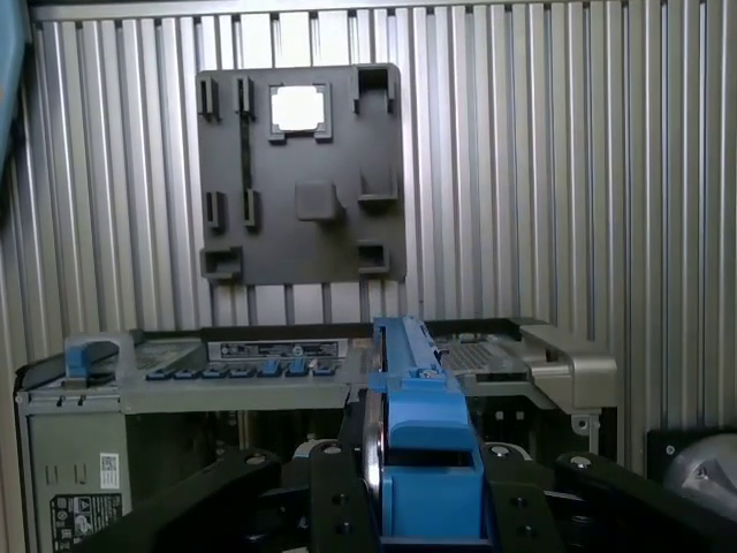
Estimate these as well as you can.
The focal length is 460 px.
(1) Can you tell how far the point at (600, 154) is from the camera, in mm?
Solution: About 466 millimetres.
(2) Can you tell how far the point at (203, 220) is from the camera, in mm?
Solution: About 440 millimetres.
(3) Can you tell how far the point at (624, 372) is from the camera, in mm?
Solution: About 482 millimetres.
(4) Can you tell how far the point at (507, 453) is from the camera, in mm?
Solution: About 116 millimetres.
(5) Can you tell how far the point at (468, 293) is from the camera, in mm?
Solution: About 471 millimetres.
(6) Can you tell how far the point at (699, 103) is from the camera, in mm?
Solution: About 465 millimetres.
